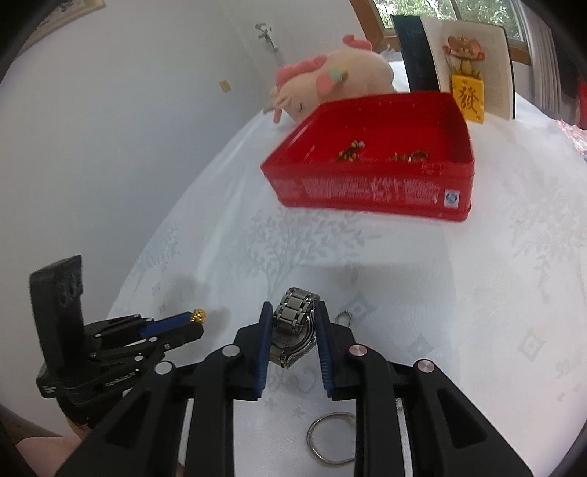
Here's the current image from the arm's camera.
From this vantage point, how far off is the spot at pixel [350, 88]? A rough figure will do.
38 cm
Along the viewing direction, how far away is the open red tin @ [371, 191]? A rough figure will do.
22 cm
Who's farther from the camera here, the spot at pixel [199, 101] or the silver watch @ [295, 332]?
the spot at pixel [199, 101]
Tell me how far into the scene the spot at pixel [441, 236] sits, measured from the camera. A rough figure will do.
18 cm
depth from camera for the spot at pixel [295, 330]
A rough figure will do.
12 cm
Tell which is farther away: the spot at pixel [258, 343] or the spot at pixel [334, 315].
the spot at pixel [334, 315]
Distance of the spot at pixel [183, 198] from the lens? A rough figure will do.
55 cm
